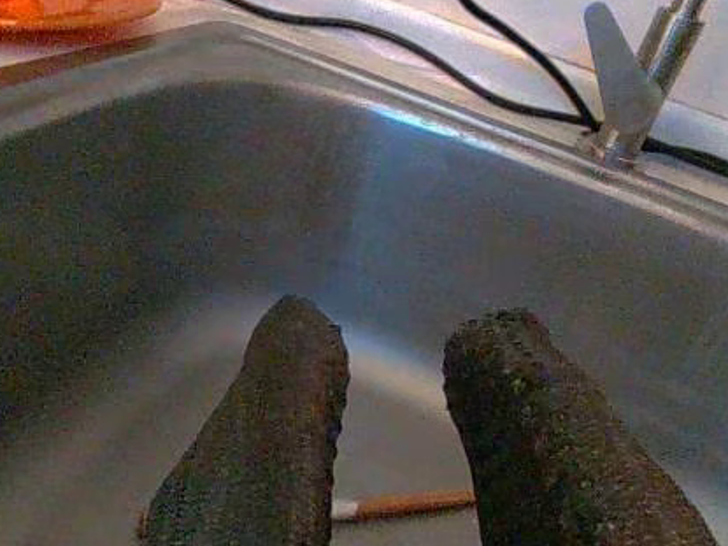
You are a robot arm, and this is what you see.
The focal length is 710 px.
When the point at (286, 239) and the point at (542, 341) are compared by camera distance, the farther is the point at (286, 239).
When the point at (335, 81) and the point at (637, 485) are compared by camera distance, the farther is the point at (335, 81).
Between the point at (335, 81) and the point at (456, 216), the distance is 10.4 centimetres.
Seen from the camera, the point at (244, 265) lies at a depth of 41.0 centimetres.
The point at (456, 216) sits 40.6 centimetres from the camera.
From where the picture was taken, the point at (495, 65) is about 45.2 centimetres away.
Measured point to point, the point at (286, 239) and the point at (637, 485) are 35.7 centimetres apart.
